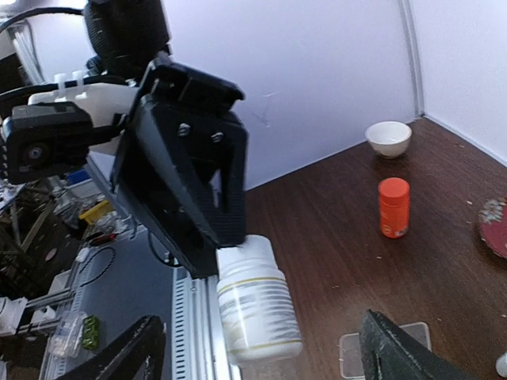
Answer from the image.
Which way should the camera turn, right or left, for the orange bottle seen at (393, 189) to leave the frame before whatever is at the centre of the current view does?
Options: right | left

left

If the orange bottle seen at (393, 189) is towed to the left on screen, is it being pulled toward the white-capped bottle seen at (259, 322)?
Options: yes | no

yes

If pixel rows were numbered from the bottom of the photo upward, which of the orange bottle seen at (393, 189) or the white-capped bottle seen at (259, 322) would sit on a lower-numbered row?
Options: the orange bottle | the white-capped bottle

the white-capped bottle

